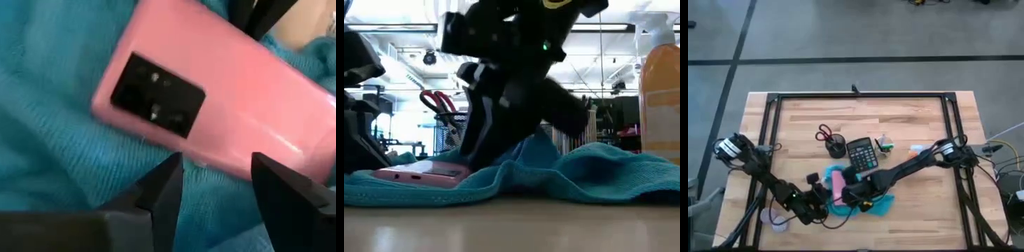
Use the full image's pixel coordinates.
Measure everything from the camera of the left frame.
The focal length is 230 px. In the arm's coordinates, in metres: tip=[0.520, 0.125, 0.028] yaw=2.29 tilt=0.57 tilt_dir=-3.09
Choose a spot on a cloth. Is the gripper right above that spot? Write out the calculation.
Cloth: pixel (34, 140)
Going straight down, the gripper lands at: (215, 163)
Error right in the image ≈ -0.082 m
Error up in the image ≈ 0.012 m
Image right, in the arm's axes = (cos(yaw), sin(yaw)) = (cos(2.29), sin(2.29)) = (-0.659, 0.752)
Image up, in the arm's axes = (-sin(yaw), cos(yaw)) = (-0.752, -0.659)
Move = error right × image right + error up × image up = -0.082 × (-0.659, 0.752) + 0.012 × (-0.752, -0.659) = (0.045, -0.070) m
Target = tip + move = (0.520, 0.125) + (0.045, -0.070) = (0.565, 0.055) m
Length of the move = √(0.045² + (-0.070)²) = 0.083 m
Lined up (within 0.02 m)? 0.083 ≥ 0.02, so no
